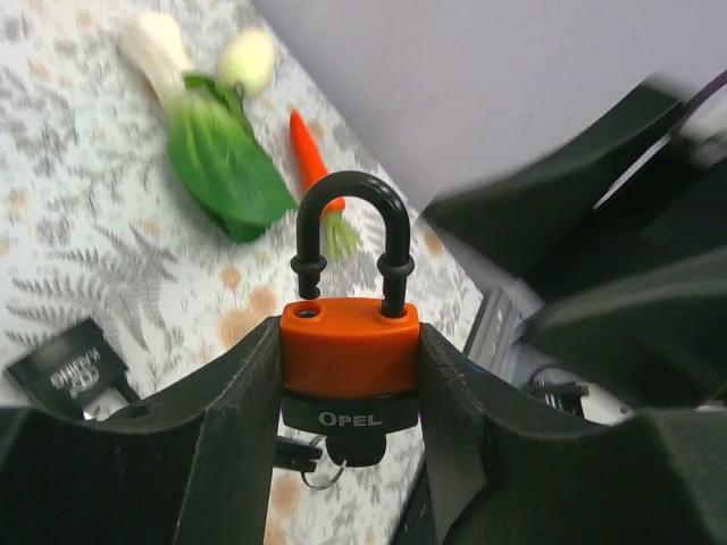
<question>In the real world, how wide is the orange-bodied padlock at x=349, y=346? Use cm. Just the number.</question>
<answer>4.0</answer>
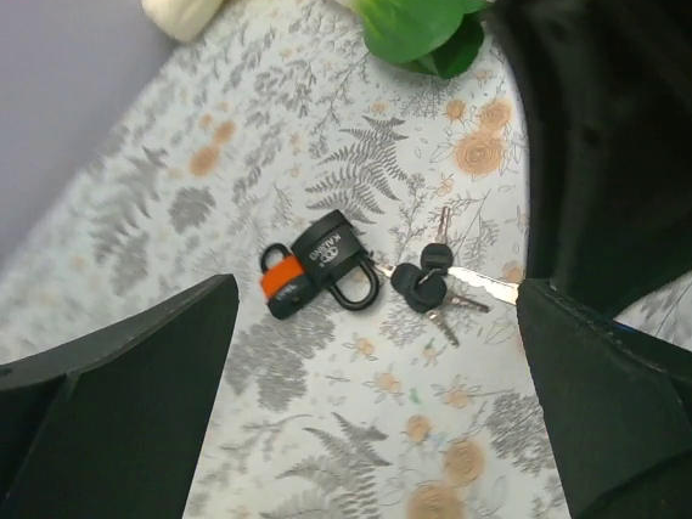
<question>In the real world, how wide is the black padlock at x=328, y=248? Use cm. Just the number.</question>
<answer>5.1</answer>
